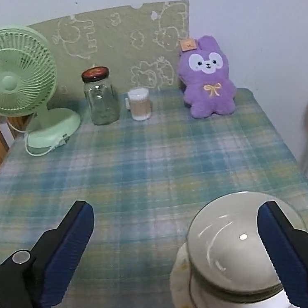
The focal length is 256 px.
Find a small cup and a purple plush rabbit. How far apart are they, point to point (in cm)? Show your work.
Small cup: pixel (139, 104), depth ≈ 63.8 cm
Purple plush rabbit: pixel (208, 79), depth ≈ 62.8 cm
Offset in the image plane ≈ 18.6 cm
Depth offset = 63.8 − 62.8 = 1.0 cm
Distance = √(offset in the image plane² + depth offset²) = √(18.6² + 1.0²) = 18.6 cm
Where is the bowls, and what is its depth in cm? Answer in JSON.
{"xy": [227, 246], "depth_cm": 23.6}
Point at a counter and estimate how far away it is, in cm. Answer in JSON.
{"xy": [135, 168], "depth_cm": 52.7}
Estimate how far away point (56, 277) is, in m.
0.070
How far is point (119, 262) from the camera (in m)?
0.356
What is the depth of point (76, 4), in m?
0.586
